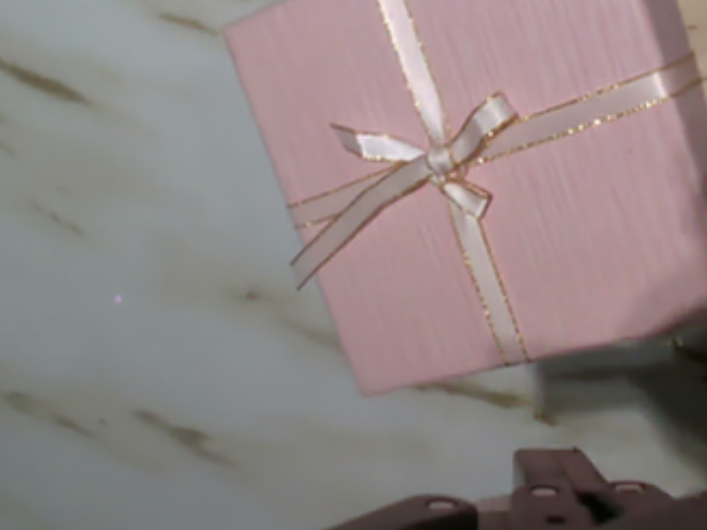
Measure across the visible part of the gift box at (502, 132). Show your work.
True size ≈ 15.2 cm
Opposite edges: (287, 198), (699, 72)
Size in the image = sqrt((699 - 287)^2 + (198 - 72)^2) = 431 px
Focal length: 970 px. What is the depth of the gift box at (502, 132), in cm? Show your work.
Distance = focal length * true size / size in the image = 970 * 15.2 / 431 = 34.2 cm
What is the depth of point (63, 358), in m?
0.484
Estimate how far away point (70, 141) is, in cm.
45.8
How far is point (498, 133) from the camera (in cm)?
32.2
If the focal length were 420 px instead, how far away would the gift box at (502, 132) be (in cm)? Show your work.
Distance = focal length * true size / size in the image = 420 * 15.2 / 431 = 14.8 cm
